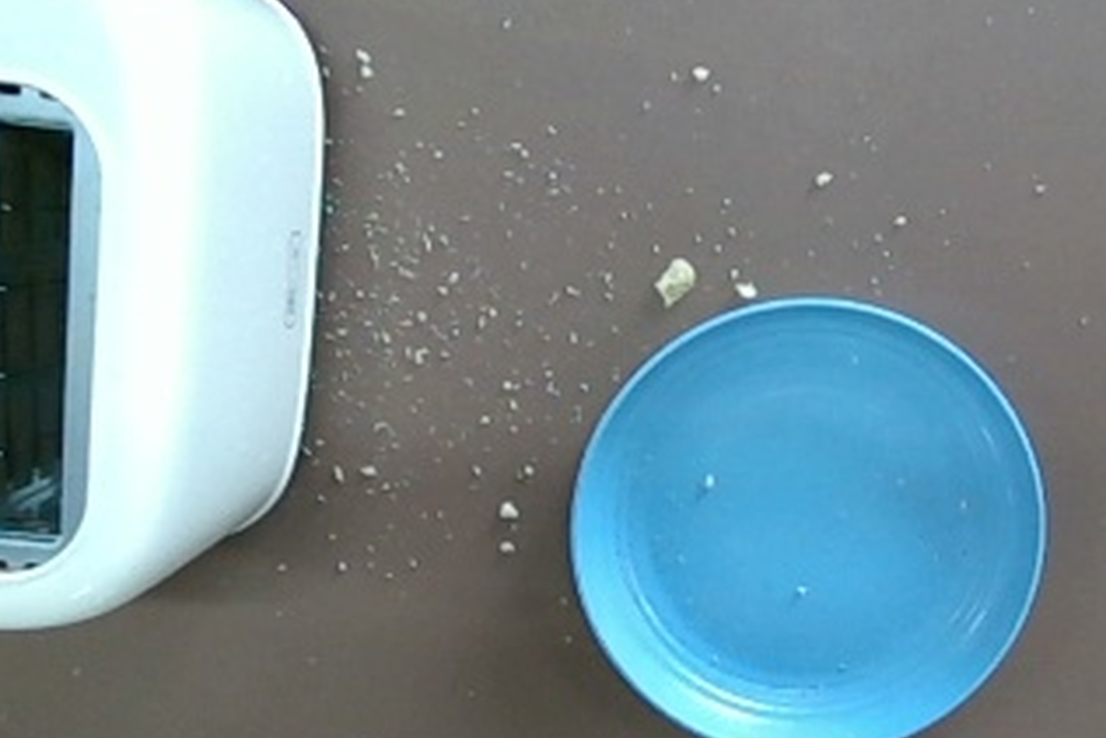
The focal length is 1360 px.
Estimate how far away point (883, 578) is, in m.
0.584
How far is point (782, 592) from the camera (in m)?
0.585
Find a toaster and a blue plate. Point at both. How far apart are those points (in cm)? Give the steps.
Toaster: at (15, 288), depth: about 41.7 cm
Blue plate: at (810, 508), depth: about 57.9 cm
Difference across the image: about 26.8 cm
Depth difference = 57.9 - 41.7 = 16.2 cm
Straight-line distance = sqrt(difference across the image^2 + depth difference^2) = sqrt(26.8^2 + 16.2^2) = 31.3 cm
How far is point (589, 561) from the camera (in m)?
0.563
